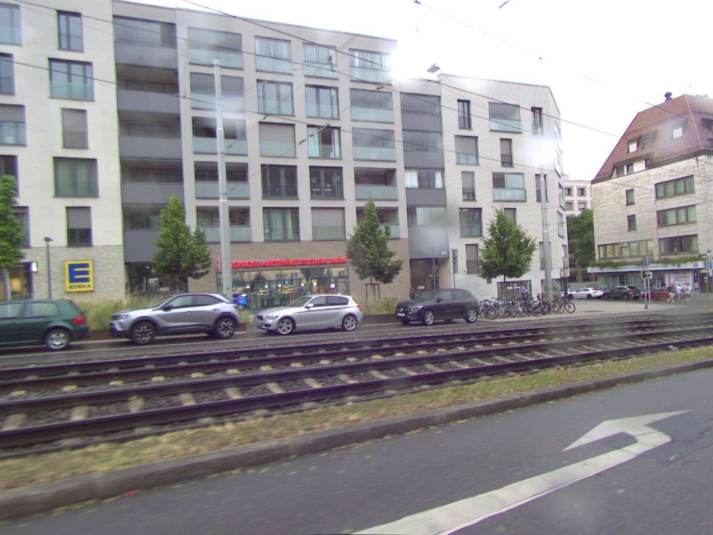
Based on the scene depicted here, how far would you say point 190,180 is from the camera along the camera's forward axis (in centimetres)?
2871

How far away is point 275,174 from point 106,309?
68.9ft

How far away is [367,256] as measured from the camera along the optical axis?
2403 cm

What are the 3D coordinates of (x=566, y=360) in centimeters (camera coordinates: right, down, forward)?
(356, 150, 741)

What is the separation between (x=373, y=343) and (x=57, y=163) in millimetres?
25851

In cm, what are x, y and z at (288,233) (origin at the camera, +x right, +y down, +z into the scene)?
(-480, -228, 3104)

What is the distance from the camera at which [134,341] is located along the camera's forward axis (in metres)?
13.4

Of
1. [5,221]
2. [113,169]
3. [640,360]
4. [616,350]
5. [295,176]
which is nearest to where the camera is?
[640,360]

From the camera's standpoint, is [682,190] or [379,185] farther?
[682,190]

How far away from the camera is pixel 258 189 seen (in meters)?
30.2

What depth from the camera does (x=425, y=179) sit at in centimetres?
3723

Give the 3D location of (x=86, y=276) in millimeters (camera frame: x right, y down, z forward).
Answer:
(-16245, 508, 26374)

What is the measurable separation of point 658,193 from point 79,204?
191ft

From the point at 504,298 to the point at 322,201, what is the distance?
46.6 ft

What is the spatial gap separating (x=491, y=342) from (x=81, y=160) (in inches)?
1072

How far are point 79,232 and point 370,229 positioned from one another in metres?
17.7

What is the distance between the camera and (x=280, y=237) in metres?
30.6

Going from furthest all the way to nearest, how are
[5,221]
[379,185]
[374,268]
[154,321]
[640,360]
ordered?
[379,185] → [374,268] → [5,221] → [154,321] → [640,360]

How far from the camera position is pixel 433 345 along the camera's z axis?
35.5ft

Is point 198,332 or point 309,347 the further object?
point 198,332

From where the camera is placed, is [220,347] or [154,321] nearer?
[220,347]

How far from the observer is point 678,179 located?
4958 cm

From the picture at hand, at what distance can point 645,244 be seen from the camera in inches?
2316
